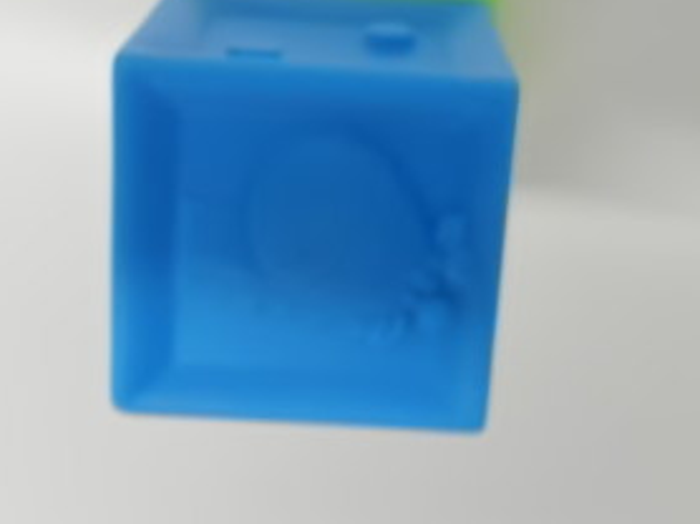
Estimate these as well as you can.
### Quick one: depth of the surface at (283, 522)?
Roughly 317 mm.

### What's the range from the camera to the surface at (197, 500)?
Roughly 315 mm.

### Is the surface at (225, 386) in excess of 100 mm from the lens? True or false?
True.

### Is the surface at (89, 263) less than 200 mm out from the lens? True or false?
False.

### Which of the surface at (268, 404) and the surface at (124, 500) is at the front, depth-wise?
The surface at (268, 404).

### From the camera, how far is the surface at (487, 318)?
Roughly 179 mm.

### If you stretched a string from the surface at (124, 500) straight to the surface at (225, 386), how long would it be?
Roughly 142 mm.

